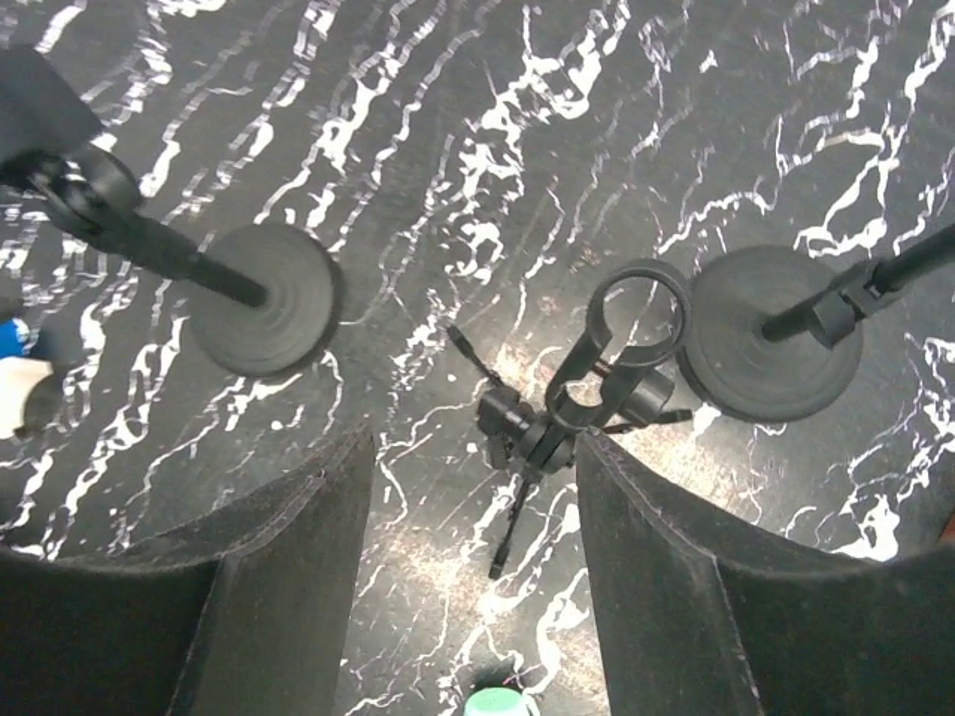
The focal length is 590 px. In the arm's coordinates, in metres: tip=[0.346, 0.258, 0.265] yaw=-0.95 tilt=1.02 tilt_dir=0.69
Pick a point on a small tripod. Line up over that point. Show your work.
Small tripod: at (539, 439)
Where the gripper would land: (513, 451)
Offset right in the picture ≈ 0.017 m
Offset up in the picture ≈ 0.005 m
Picture right, in the arm's axes = (cos(yaw), sin(yaw)) = (cos(-0.95), sin(-0.95)) = (0.582, -0.813)
Picture up, in the arm's axes = (-sin(yaw), cos(yaw)) = (0.813, 0.582)
Move = offset right × picture right + offset up × picture up = 0.017 × (0.582, -0.813) + 0.005 × (0.813, 0.582) = (0.014, -0.011) m
Goal = tip + move = (0.346, 0.258) + (0.014, -0.011) = (0.360, 0.247) m
Distance to move = √(0.014² + (-0.011)²) = 0.018 m
Lined up before the move (within 0.02 m)? 0.018 < 0.02, so yes
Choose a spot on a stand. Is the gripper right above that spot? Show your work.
Stand: at (770, 354)
Where the gripper would land: (513, 451)
Offset right in the picture ≈ 0.161 m
Offset up in the picture ≈ 0.060 m
Picture right, in the arm's axes = (cos(yaw), sin(yaw)) = (cos(-0.95), sin(-0.95)) = (0.582, -0.813)
Picture up, in the arm's axes = (-sin(yaw), cos(yaw)) = (0.813, 0.582)
Move = offset right × picture right + offset up × picture up = 0.161 × (0.582, -0.813) + 0.060 × (0.813, 0.582) = (0.142, -0.096) m
Goal = tip + move = (0.346, 0.258) + (0.142, -0.096) = (0.488, 0.162) m
Distance to move = √(0.142² + (-0.096)²) = 0.171 m
Lined up (within 0.02 m)? 0.171 ≥ 0.02, so no
